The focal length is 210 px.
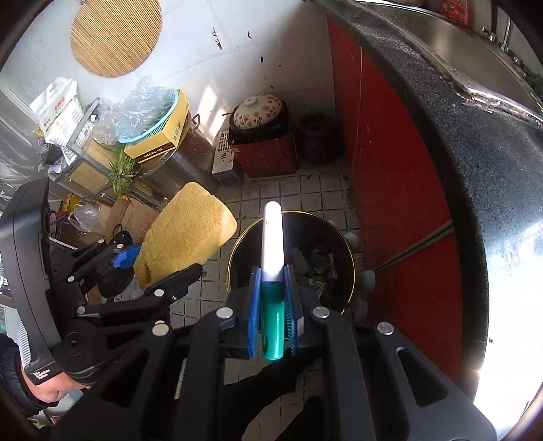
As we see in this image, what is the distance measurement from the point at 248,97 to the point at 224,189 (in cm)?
50.7

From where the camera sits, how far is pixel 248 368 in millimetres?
756

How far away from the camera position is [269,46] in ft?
2.010

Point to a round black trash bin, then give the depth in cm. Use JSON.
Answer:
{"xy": [237, 251], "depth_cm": 41.4}

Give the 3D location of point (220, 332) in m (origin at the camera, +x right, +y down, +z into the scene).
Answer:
(-0.019, 0.040, 0.066)

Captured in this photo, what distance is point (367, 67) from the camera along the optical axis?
305 mm

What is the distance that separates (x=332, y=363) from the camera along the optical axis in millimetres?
48

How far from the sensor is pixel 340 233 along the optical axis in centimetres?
36.3

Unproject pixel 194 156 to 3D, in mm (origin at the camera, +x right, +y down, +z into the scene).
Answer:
(-362, -302, 872)

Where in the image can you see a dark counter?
(457,152)

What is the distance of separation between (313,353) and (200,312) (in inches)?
39.52

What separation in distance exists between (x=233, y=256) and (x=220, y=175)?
0.690 m

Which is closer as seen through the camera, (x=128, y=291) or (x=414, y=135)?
(x=414, y=135)

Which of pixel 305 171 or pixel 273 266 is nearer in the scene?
pixel 273 266

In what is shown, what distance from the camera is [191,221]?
16.0 cm

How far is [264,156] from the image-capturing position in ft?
2.959

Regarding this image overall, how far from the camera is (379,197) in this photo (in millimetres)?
444

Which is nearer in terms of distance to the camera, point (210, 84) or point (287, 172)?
point (210, 84)

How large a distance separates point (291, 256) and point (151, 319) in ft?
1.591
